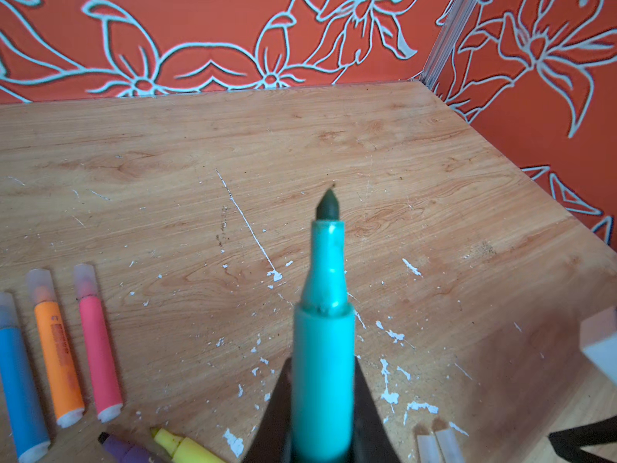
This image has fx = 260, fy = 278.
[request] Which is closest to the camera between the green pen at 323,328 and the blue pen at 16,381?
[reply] The green pen is in front.
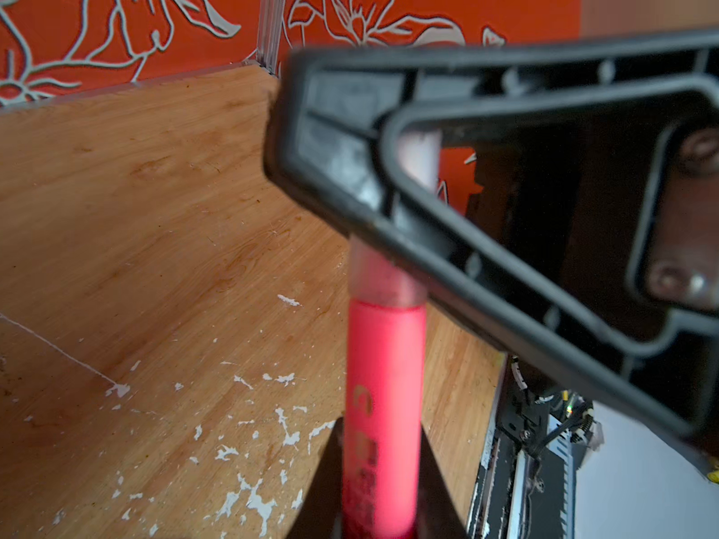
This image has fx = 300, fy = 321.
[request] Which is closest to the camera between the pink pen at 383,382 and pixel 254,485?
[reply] The pink pen at 383,382 is in front.
